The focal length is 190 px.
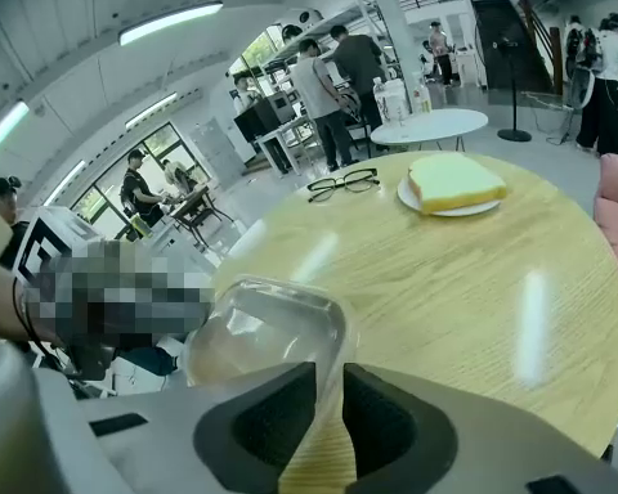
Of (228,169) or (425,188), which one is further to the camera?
(228,169)

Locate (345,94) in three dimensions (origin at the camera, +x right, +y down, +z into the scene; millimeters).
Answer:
(403, -1870, 2066)

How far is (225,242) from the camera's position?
2573mm

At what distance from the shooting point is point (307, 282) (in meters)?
0.245

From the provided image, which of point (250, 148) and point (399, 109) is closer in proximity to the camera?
point (399, 109)

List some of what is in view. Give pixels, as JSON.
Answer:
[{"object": "container", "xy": [264, 324]}]

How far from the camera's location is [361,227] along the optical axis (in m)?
0.274

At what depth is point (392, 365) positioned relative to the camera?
0.131m

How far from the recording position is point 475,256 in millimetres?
161

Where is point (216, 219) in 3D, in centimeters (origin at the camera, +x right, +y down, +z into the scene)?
(-175.0, -54.5, 359.7)

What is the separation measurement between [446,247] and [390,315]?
4.02 inches

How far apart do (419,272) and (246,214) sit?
117.47 inches

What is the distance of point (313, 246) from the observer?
0.291 metres

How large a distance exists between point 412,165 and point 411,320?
9.66 inches

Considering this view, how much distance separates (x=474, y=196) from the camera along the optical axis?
180 millimetres

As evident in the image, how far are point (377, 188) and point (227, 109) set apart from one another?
6.454 meters

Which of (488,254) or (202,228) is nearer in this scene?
(488,254)

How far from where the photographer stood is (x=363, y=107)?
6.135 feet
